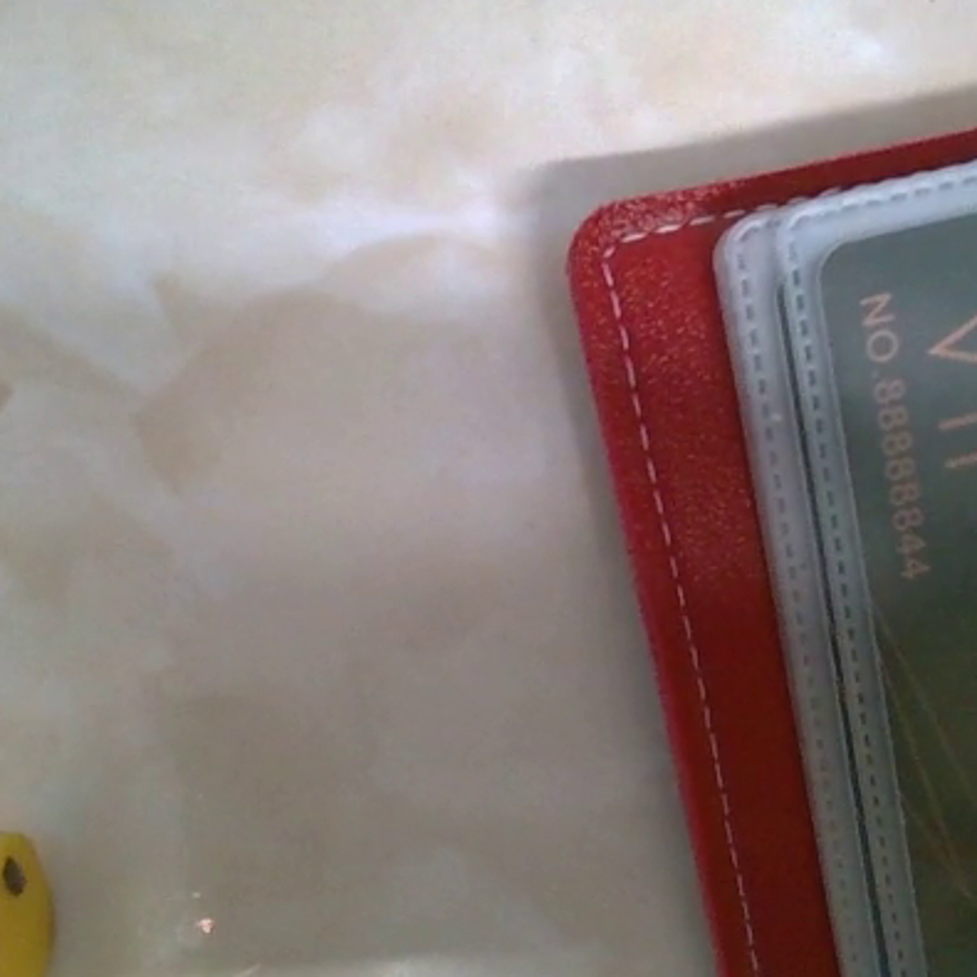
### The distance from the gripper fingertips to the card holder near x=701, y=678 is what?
Right now, the card holder near x=701, y=678 is 2.6 centimetres from the gripper tips.

